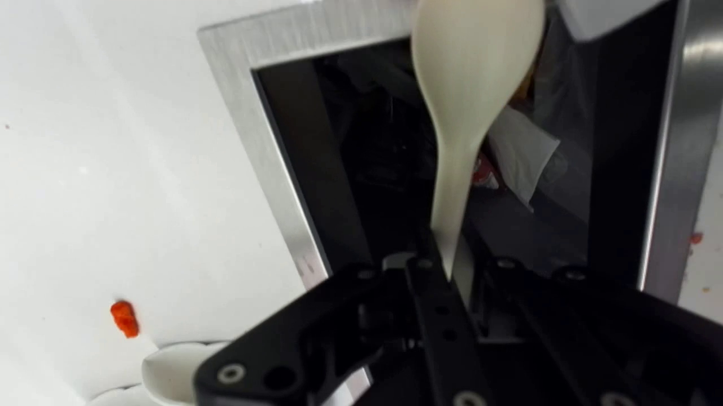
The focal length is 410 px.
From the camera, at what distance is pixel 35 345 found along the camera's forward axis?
0.306 metres

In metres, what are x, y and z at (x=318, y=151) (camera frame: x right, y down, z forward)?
(-0.022, -0.026, 0.200)

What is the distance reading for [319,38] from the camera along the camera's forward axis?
0.155m

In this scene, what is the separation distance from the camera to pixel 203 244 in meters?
0.223

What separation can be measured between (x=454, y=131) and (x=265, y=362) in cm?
9.4

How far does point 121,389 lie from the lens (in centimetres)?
31.4

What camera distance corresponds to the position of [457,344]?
3.37 inches

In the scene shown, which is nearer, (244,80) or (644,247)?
(244,80)

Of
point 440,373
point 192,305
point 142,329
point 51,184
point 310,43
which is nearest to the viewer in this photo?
point 440,373

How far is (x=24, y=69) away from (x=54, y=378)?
267 mm

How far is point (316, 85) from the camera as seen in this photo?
176mm

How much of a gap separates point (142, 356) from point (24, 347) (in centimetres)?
10.1

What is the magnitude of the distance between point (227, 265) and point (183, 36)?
0.395 ft

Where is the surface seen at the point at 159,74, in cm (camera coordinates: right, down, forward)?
(-8.6, -5.5, 17.4)

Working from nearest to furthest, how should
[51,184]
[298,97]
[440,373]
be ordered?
[440,373]
[298,97]
[51,184]

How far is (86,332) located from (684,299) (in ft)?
1.181

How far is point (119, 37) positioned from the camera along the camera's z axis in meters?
0.167

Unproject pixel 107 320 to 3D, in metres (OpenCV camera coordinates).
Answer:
(-0.170, 0.077, 0.274)

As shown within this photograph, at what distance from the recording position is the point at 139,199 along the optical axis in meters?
0.212

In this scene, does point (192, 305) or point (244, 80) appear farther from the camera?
point (192, 305)

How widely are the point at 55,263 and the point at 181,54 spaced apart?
17.0cm

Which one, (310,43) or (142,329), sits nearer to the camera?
(310,43)

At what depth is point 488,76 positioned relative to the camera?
0.131 m
